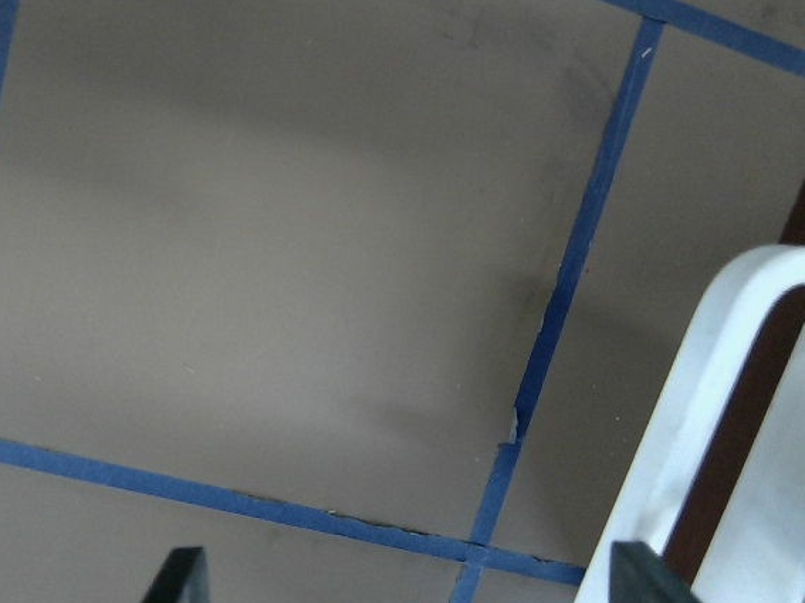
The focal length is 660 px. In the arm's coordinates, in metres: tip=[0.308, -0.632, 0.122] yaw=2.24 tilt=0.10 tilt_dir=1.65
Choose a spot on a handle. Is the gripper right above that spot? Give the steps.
Handle: pixel (700, 443)
Where the gripper would land: (358, 411)
Offset right in the picture ~ 0.069 m
Offset up in the picture ~ 0.029 m, after correcting for the viewing angle (in raw pixels, the point is below the landing spot)
Picture right, in the arm's axes = (cos(yaw), sin(yaw)) = (cos(2.24), sin(2.24)) = (-0.620, 0.784)
Picture up, in the arm's axes = (-sin(yaw), cos(yaw)) = (-0.784, -0.620)
Move = offset right * picture right + offset up * picture up = 0.069 * (-0.620, 0.784) + 0.029 * (-0.784, -0.620) = (-0.066, 0.036) m
Target = tip + move = (0.308, -0.632) + (-0.066, 0.036) = (0.242, -0.596) m
Distance to move = sqrt((-0.066)**2 + 0.036**2) = 0.075 m
Lined up (within 0.02 m)? 0.075 >= 0.02, so no
